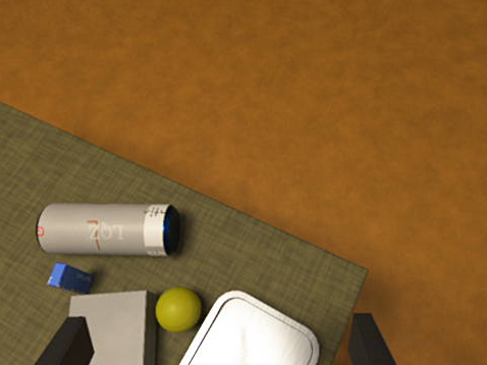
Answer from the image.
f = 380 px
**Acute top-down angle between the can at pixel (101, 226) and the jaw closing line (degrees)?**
2

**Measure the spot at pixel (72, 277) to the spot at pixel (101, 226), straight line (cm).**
5.5

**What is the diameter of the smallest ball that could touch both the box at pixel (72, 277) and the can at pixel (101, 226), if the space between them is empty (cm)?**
1.5

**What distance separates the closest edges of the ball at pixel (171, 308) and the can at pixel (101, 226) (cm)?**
3.3

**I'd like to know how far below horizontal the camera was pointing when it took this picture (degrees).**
65

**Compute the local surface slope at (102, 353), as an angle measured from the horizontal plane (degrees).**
0

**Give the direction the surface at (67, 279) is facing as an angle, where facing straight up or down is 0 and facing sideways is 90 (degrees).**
90

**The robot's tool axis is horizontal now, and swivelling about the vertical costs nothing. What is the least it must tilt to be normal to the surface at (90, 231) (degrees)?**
67

